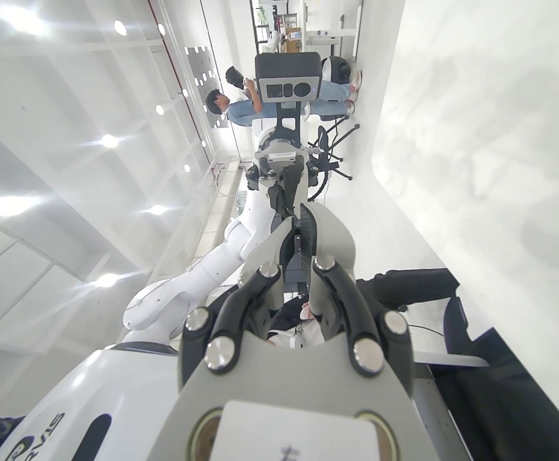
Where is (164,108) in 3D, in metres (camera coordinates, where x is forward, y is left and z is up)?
(4.923, 3.326, 2.721)

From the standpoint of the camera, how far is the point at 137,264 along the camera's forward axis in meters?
3.96

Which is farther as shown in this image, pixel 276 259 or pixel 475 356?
pixel 475 356

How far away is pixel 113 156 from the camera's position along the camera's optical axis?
371.1cm

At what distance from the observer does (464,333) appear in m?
0.58

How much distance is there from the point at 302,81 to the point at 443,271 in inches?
30.07

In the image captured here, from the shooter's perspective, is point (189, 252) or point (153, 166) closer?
point (153, 166)

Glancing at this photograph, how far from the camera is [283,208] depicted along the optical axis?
0.18m

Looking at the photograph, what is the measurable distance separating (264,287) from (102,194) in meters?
4.85

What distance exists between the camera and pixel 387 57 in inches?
59.22

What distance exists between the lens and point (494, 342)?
0.47 m

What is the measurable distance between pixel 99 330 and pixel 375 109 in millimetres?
5263

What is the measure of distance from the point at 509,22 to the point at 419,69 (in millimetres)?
116

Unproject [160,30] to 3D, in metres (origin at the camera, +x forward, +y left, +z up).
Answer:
(4.981, 3.466, 4.743)

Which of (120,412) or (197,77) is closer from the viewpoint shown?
(120,412)

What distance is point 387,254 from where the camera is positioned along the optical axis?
5.750ft

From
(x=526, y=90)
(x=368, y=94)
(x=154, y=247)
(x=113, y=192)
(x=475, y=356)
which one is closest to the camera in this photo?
(x=526, y=90)

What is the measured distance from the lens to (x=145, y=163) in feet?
14.15

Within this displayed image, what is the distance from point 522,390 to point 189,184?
626.8 cm

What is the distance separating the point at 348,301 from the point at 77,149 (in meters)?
4.89

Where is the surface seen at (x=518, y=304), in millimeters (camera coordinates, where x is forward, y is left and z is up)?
(162, -185, -74)

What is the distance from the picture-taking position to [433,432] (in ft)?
1.43

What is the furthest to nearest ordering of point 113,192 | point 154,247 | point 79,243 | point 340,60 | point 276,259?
point 154,247 → point 113,192 → point 79,243 → point 340,60 → point 276,259
